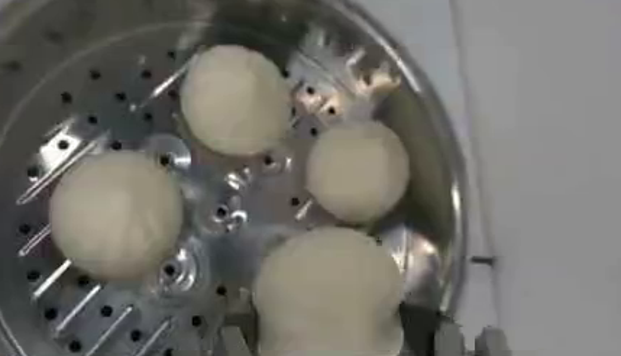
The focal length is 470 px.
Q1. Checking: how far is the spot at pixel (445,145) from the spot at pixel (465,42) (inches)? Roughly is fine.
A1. 15 in

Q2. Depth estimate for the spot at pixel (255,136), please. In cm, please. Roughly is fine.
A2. 31 cm

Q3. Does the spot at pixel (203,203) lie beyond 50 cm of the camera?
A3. no

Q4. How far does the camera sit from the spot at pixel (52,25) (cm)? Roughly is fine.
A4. 28 cm

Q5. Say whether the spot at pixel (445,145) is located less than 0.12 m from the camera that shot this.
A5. no

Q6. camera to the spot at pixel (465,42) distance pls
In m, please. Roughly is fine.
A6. 0.64 m

